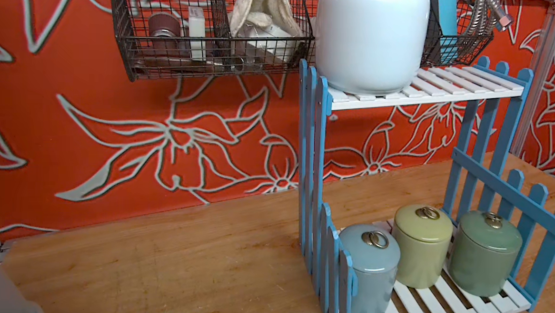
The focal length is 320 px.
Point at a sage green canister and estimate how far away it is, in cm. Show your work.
Location: (486, 244)
Endpoints: (466, 291), (497, 214)
Apparent span = sqrt((497 - 466)^2 + (291 - 214)^2) = 83 px
Real span: about 11.1 cm
Distance = focal length * real span / apparent span = 320 * 11.1 / 83 = 42.8 cm
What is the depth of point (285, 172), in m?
0.690
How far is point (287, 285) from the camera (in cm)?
47.1
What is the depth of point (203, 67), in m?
0.417
